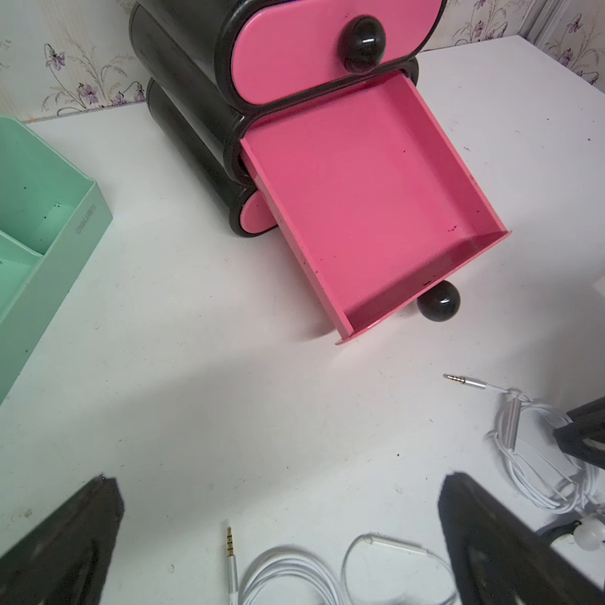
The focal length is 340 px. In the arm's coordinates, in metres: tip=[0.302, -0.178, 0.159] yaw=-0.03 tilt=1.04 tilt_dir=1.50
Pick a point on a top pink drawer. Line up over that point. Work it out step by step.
Top pink drawer: at (286, 57)
Going straight down, the gripper lands at: (265, 514)
Offset right in the picture ≈ 0.002 m
Offset up in the picture ≈ 0.218 m
Picture right, in the arm's axes = (cos(yaw), sin(yaw)) = (cos(-0.03), sin(-0.03)) = (1.000, -0.030)
Picture up, in the arm's axes = (-sin(yaw), cos(yaw)) = (0.030, 1.000)
Move = offset right × picture right + offset up × picture up = 0.002 × (1.000, -0.030) + 0.218 × (0.030, 1.000) = (0.009, 0.218) m
Target = tip + move = (0.302, -0.178) + (0.009, 0.218) = (0.311, 0.040) m
Length of the move = √(0.009² + 0.218²) = 0.218 m
Already lined up (within 0.02 m)? 0.218 ≥ 0.02, so no
